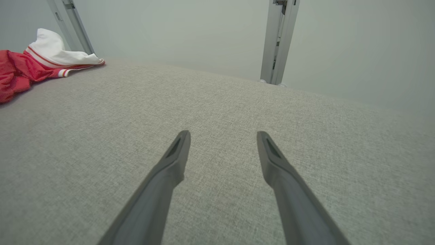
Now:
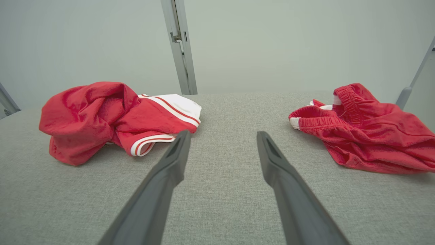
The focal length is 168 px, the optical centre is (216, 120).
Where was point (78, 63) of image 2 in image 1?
[153, 17]
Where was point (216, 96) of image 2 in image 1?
[347, 107]
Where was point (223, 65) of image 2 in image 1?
[337, 51]
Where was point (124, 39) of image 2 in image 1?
out of view
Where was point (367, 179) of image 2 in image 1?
out of view
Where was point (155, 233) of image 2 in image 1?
on the gripper
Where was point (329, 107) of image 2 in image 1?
out of view
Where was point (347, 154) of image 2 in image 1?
out of view
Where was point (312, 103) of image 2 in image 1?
out of view
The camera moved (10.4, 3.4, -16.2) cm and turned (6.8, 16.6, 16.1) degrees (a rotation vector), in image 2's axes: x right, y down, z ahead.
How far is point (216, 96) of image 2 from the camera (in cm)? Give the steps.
Match in image 1: (347, 107)
Lens distortion: small
Corrected for the turn = (347, 107) rotated by (-6.8, -16.6, -16.1) degrees = (277, 103)
Disparity in x = 277 − 216 = 61 px
Pixels from centre = 277 − 216 = 61 px
Depth = (focal length × move right − pixels from centre × move ahead) / disparity = (168 × 10.4 − 61 × (-16.2)) / 61 = (1747.2 − (-988.2)) / 61 = 2735.4 / 61 = 44.8 cm
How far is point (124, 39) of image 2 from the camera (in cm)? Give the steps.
Match in image 1: out of view, so can't triangulate
Depth ≈ 67.5 cm
